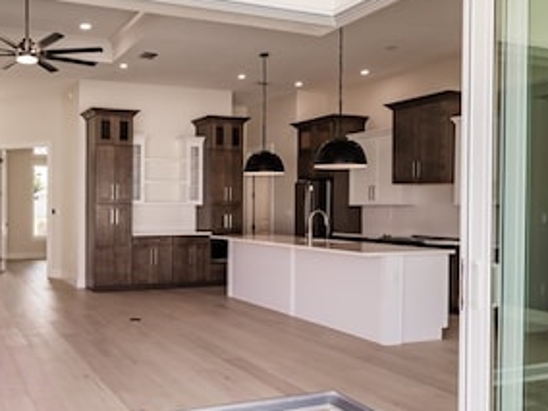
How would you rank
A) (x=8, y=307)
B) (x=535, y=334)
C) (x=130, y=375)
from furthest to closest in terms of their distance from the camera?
1. (x=8, y=307)
2. (x=130, y=375)
3. (x=535, y=334)

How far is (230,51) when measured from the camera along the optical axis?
22.8 feet

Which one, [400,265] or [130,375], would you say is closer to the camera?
[130,375]

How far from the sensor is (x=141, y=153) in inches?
337

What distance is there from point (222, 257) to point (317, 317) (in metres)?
3.21

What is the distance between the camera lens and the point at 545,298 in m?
2.93

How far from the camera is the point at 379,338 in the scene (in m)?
5.53

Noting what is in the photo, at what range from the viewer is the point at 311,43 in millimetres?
6860

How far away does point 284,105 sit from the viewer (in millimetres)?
10445

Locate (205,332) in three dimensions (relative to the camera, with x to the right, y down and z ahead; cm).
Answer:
(-71, 127, 556)

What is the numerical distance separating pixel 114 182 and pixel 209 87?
2343 millimetres

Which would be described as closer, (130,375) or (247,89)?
(130,375)

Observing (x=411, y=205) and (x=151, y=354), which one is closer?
(x=151, y=354)

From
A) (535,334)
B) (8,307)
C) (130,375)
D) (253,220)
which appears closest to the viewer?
(535,334)

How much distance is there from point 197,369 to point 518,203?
251 cm

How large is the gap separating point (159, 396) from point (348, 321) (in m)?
2.70

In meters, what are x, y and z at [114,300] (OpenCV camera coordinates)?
(-2.16, 1.28, 7.28)

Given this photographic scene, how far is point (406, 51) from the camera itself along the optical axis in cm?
750

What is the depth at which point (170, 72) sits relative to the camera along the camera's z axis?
314 inches

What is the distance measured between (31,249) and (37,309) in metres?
6.32

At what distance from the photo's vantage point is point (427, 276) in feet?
19.3

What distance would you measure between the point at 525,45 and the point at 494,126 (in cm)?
37

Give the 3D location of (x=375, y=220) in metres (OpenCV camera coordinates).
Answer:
(1.45, 0.25, 9.30)
